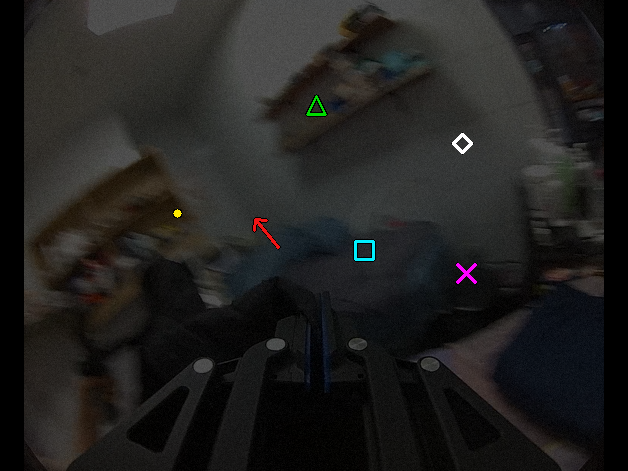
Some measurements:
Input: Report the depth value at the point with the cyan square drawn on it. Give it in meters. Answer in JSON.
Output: {"value_m": 1.38}
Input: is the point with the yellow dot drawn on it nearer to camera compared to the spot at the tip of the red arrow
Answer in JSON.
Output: {"value": true}
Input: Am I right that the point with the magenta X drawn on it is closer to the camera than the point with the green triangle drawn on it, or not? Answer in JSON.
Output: {"value": true}
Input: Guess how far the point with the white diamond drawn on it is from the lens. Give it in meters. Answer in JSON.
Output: {"value_m": 0.92}
